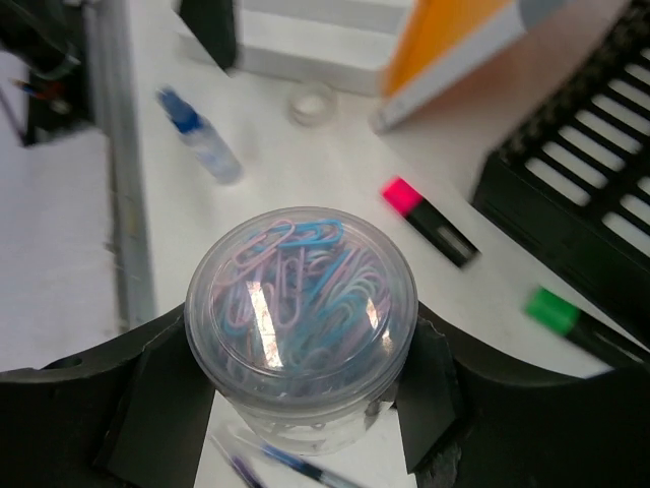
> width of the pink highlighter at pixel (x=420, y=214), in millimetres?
26 millimetres
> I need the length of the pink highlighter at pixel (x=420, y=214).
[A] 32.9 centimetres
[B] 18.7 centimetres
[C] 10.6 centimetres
[C]
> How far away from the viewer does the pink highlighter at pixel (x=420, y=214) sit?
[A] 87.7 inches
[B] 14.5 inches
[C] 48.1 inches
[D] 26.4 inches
[B]
